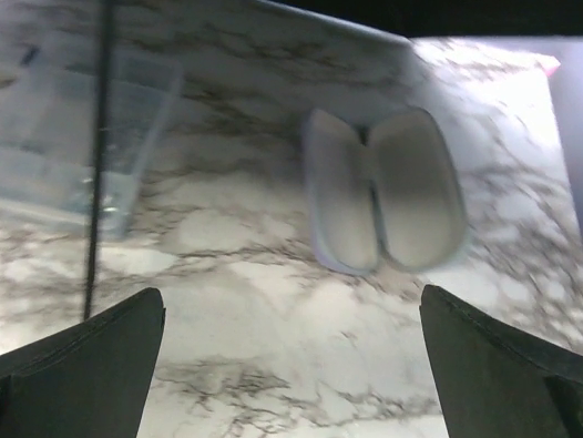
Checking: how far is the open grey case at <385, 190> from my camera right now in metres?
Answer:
0.445 m
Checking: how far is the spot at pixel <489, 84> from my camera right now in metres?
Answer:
0.572 m
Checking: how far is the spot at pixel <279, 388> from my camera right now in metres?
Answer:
0.342 m
